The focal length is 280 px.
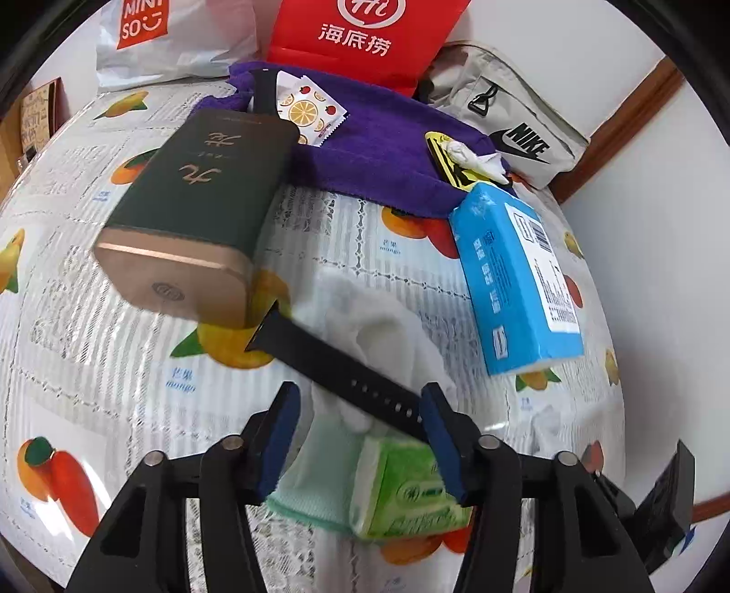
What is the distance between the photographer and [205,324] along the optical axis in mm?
139

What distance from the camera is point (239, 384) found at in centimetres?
13.4

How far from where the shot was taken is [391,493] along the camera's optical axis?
10.9 cm

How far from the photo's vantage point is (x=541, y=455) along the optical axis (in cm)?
18.9

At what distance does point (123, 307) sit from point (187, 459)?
0.111 metres

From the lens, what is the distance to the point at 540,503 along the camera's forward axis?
0.192 ft

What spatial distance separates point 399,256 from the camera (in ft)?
0.696

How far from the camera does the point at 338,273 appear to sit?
186mm

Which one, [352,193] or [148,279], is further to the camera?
[352,193]

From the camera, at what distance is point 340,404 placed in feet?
0.494

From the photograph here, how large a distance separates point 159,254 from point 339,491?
0.466 feet

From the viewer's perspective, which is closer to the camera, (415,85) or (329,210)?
(329,210)

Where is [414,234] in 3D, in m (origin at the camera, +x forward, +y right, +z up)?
(0.228, 0.046, 0.070)

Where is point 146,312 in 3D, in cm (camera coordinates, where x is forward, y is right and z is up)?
(12.6, -12.3, 0.2)

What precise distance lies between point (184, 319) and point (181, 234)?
0.063 meters

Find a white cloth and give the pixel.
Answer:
(379,329)

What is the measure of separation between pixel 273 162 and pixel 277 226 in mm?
63

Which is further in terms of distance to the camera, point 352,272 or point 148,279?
point 352,272
